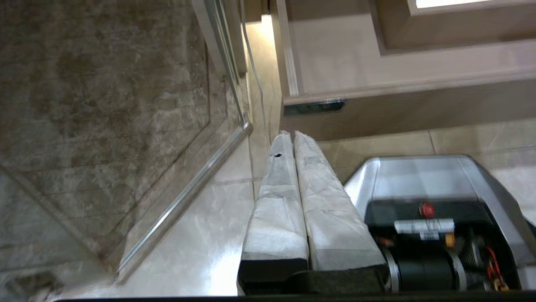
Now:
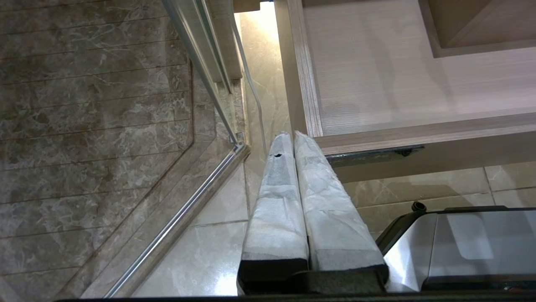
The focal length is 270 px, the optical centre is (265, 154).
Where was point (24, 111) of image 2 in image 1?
[78, 98]
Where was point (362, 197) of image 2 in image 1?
[338, 162]
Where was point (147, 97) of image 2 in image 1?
[173, 87]
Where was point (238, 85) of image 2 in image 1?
[244, 78]
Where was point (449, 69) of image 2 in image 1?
[391, 63]
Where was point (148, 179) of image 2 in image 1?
[176, 149]
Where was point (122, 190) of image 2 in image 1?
[156, 157]
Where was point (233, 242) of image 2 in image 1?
[240, 195]
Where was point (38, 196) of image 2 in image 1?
[92, 161]
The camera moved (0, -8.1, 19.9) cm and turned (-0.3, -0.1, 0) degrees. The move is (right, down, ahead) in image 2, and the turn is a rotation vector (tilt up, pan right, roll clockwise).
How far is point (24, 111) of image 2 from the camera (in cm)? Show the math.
Same point in image 1: (78, 98)
Lens distortion: small
Corrected for the turn = (78, 98) rotated by (0.3, 0.1, 0) degrees = (78, 97)
Parallax in x = 78 - 24 = 54 px
Pixels from centre = 78 - 265 = -187 px
Depth = (focal length * move right - pixels from centre * move ahead) / parallax = (270 * 0 - (-187) * 19.9) / 54 = (0 - (-3721.3)) / 54 = 3721.3 / 54 = 68.9 cm
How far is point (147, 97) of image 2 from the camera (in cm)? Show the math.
Same point in image 1: (173, 87)
Lens distortion: small
Corrected for the turn = (173, 87) rotated by (0.3, 0.1, 0) degrees = (173, 86)
Parallax in x = 173 - 147 = 26 px
Pixels from centre = 173 - 265 = -92 px
Depth = (focal length * move right - pixels from centre * move ahead) / parallax = (270 * 0 - (-92) * 19.9) / 26 = (0 - (-1830.8)) / 26 = 1830.8 / 26 = 70.4 cm
